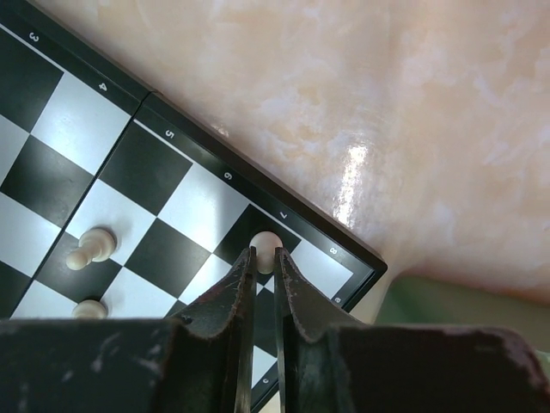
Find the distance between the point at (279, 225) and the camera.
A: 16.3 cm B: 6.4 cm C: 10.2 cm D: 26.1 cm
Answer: A: 16.3 cm
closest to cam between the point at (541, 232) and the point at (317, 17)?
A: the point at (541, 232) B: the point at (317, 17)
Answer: B: the point at (317, 17)
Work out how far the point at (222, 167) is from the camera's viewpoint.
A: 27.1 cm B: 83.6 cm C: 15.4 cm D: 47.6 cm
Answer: C: 15.4 cm
